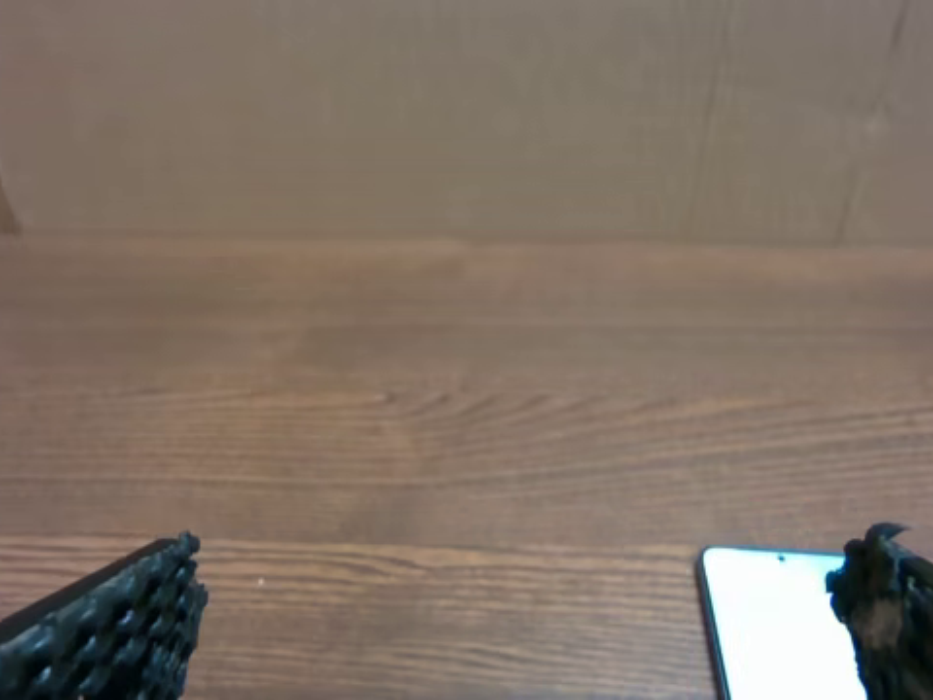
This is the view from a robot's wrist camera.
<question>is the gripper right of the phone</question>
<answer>No</answer>
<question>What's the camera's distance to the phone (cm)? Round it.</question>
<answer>26 cm</answer>
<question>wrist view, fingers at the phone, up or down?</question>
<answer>Down</answer>
